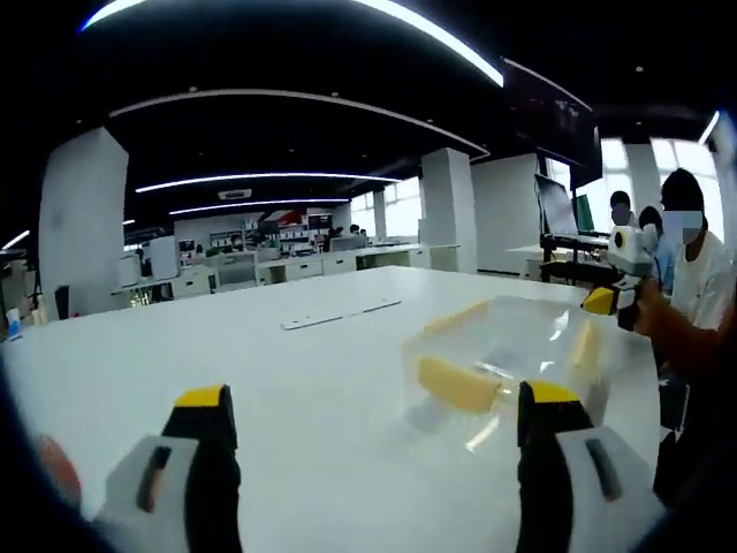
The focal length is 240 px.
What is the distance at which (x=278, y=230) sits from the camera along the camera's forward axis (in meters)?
5.645

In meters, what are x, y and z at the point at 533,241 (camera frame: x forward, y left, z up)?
(3.939, -3.086, 0.665)

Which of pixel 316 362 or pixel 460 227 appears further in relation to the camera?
pixel 460 227

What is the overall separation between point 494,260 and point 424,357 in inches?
207.01

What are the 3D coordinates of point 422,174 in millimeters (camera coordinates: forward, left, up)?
(5427, -1151, 2438)

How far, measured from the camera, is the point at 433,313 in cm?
49.5

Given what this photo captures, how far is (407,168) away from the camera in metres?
5.384

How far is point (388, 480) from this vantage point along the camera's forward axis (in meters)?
0.126

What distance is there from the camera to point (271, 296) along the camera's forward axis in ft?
2.477

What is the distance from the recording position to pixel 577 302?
1.403 feet

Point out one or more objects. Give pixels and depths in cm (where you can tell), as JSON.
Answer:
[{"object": "white table", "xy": [288, 380], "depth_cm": 27.0}, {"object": "monitor", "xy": [553, 207], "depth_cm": 72.8}, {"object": "flat white strip", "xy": [340, 313], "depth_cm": 53.3}, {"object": "clear storage box", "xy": [507, 350]}, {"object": "seated person", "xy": [692, 259]}]

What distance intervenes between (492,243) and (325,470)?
5.327m

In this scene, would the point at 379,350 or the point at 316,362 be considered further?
the point at 379,350

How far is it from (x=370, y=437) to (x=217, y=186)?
247.93 inches

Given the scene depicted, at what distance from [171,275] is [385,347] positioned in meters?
2.380

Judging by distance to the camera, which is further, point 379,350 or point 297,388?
point 379,350

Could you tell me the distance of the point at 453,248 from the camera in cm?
410.5

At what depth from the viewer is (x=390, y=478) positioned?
128 millimetres
